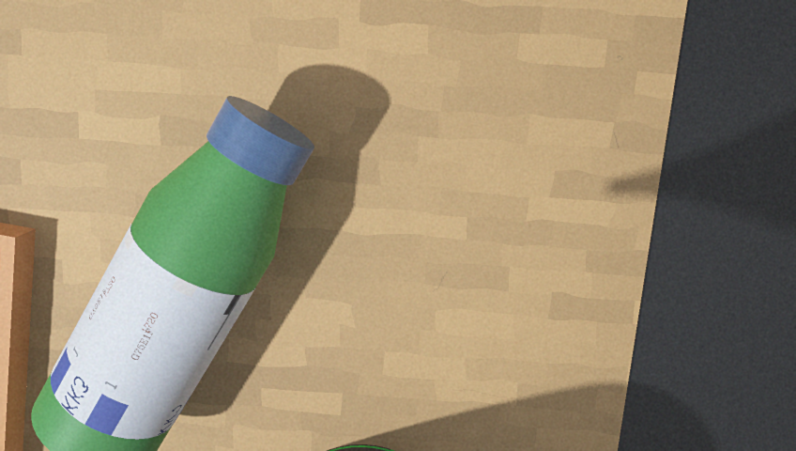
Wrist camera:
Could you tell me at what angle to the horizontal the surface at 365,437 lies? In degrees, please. 0 deg
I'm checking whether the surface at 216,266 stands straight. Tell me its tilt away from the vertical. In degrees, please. 63 deg
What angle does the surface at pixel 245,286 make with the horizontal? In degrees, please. 64 deg
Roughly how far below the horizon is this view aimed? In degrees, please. 77 deg
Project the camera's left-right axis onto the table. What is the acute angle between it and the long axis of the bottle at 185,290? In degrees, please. 58 deg
